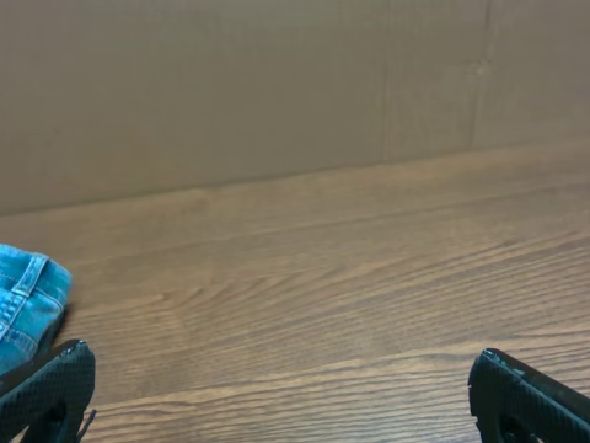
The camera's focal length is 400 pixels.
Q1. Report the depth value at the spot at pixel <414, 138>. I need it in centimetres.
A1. 62.9

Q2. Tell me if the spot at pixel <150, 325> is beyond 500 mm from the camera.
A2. no

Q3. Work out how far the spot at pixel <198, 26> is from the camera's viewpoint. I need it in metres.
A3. 0.508

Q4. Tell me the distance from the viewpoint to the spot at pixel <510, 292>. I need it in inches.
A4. 14.1

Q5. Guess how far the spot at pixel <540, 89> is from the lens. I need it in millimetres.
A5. 616

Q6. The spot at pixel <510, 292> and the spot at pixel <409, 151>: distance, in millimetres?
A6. 332

